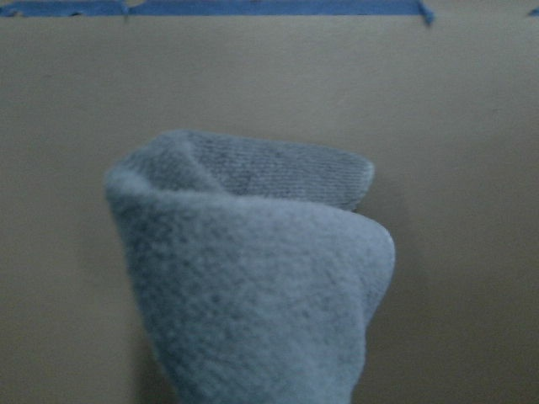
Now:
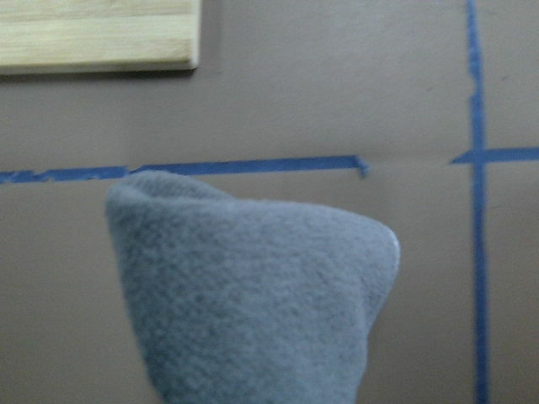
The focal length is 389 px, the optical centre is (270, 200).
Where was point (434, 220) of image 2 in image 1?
[511, 80]
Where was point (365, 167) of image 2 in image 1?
[428, 13]
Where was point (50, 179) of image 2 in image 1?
[19, 14]
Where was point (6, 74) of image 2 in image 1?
out of view
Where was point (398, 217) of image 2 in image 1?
[470, 75]
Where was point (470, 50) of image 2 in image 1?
out of view
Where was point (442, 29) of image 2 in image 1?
out of view
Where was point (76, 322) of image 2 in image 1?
[49, 203]
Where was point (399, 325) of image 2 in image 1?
[471, 205]
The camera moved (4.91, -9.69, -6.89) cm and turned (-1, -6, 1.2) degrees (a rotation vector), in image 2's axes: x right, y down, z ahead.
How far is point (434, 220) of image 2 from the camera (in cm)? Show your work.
Same point in image 1: (511, 80)
Lens distortion: small
Corrected for the turn = (511, 80) rotated by (1, 6, -1.2) degrees = (570, 57)
Parallax in y = 57 - 220 = -163 px
Pixels from centre = 57 - 200 = -143 px
Depth = (focal length × move down - pixels from centre × move ahead) / parallax = (389 × (-9.69) - (-143) × (-6.89)) / (-163) = (-3769.41 - 985.27) / (-163) = -4754.68 / (-163) = 29.2 cm
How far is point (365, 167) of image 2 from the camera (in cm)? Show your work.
Same point in image 1: (428, 13)
Lens distortion: small
Corrected for the turn = (428, 13) rotated by (1, 6, -1.2) degrees = (475, -9)
Parallax in y = -9 - 167 = -176 px
Pixels from centre = -9 - 200 = -209 px
Depth = (focal length × move down - pixels from centre × move ahead) / parallax = (389 × (-9.69) - (-209) × (-6.89)) / (-176) = (-3769.41 - 1440.01) / (-176) = -5209.42 / (-176) = 29.6 cm
